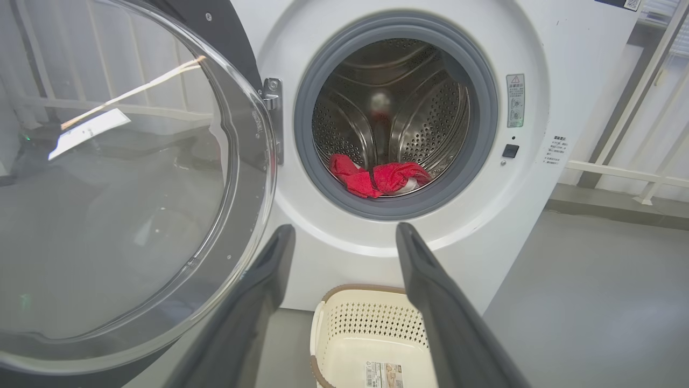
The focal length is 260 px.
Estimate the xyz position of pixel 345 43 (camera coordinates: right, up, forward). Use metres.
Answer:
(0.000, 0.233, 0.366)

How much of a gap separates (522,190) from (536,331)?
1.692 feet

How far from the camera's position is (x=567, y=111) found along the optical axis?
373 mm

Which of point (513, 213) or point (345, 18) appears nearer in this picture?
point (345, 18)

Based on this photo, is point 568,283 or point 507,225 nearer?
point 507,225

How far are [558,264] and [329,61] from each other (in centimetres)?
116.3

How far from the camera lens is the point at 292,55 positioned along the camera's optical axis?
37.8 cm

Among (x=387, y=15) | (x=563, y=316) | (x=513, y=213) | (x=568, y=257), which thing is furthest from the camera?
(x=568, y=257)

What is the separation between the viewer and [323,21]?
1.160 ft

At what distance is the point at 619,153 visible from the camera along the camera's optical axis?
1.208 m

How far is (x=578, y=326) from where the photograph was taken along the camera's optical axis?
75.7 cm

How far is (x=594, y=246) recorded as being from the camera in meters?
1.187

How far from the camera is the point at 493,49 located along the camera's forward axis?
36.2 cm

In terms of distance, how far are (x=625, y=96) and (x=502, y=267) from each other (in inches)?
50.53

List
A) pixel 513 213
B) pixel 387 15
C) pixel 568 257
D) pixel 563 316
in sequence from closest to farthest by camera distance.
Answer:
pixel 387 15, pixel 513 213, pixel 563 316, pixel 568 257

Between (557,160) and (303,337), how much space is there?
0.595m

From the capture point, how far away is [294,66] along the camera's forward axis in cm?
38.6

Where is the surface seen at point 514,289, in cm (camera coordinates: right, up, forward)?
(55.4, -27.0, 84.6)

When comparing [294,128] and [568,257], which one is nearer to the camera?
[294,128]

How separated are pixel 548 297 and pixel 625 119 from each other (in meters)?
0.982

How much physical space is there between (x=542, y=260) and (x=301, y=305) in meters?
0.967

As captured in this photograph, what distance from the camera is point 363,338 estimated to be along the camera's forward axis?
0.597 m

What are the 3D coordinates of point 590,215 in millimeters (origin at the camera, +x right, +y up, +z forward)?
(1233, -41, 1278)
